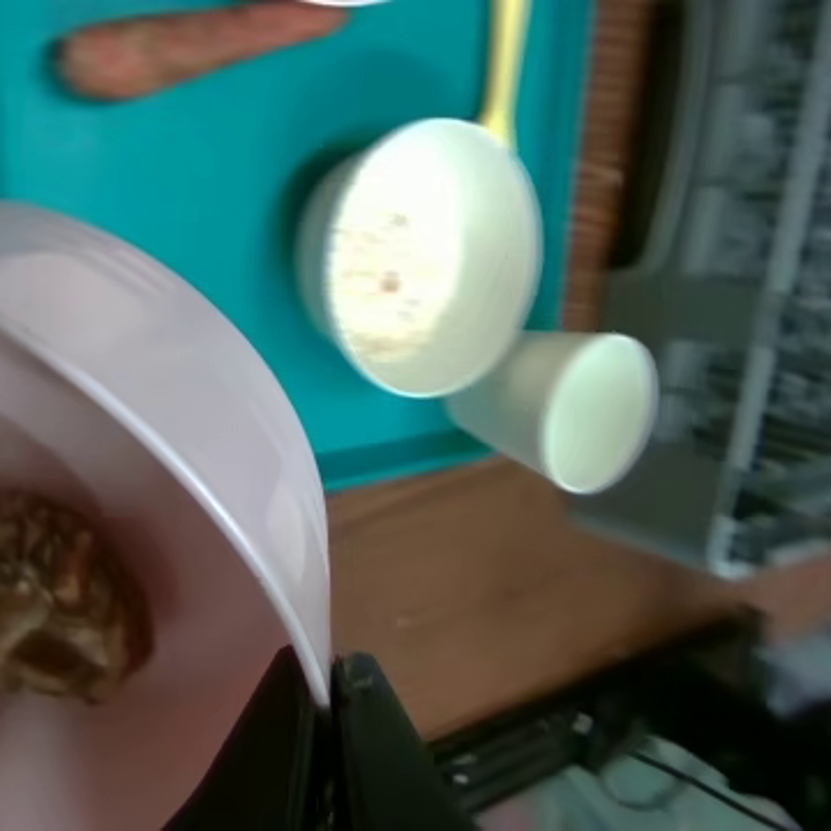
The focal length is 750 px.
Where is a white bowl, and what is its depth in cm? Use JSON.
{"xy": [439, 165], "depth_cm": 34.3}
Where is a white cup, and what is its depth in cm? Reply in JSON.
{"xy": [562, 407], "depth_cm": 34.2}
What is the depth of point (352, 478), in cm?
37.0
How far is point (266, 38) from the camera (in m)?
0.292
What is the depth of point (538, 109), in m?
0.395
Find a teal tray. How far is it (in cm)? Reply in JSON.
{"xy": [188, 169], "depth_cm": 30.4}
